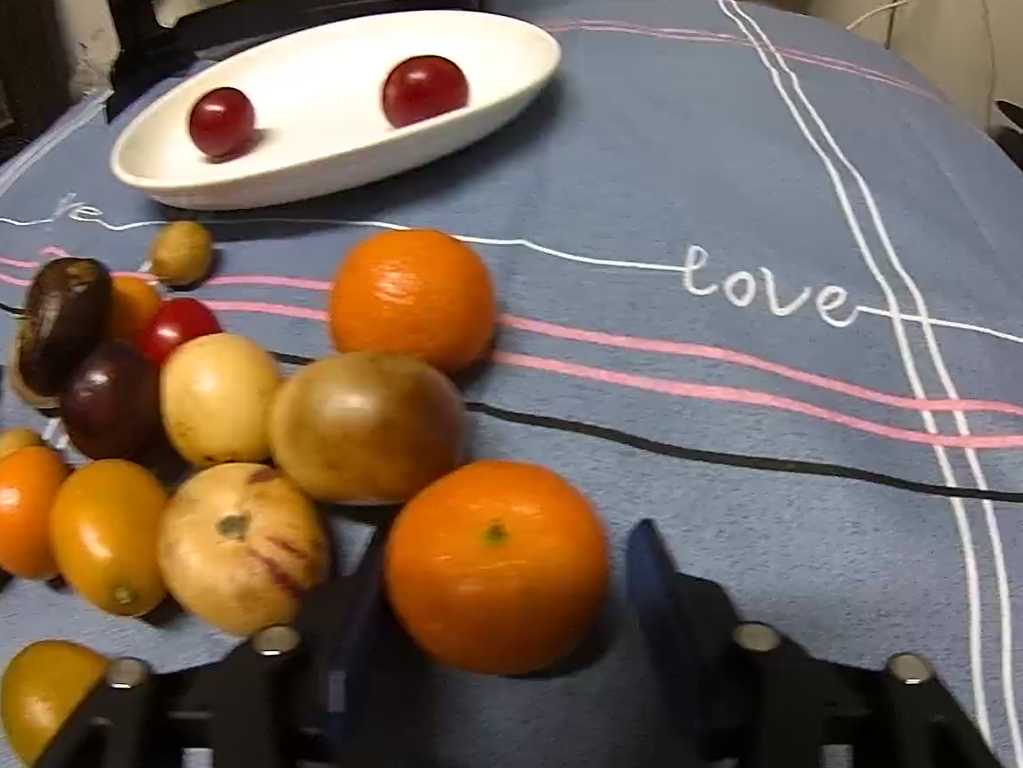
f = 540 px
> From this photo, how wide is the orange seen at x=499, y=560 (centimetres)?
~4.2 centimetres
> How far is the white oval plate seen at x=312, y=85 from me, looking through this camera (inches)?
~11.8 inches
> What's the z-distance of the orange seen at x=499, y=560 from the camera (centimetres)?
~9.1 centimetres
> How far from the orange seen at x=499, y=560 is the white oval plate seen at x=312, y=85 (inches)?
~13.5 inches
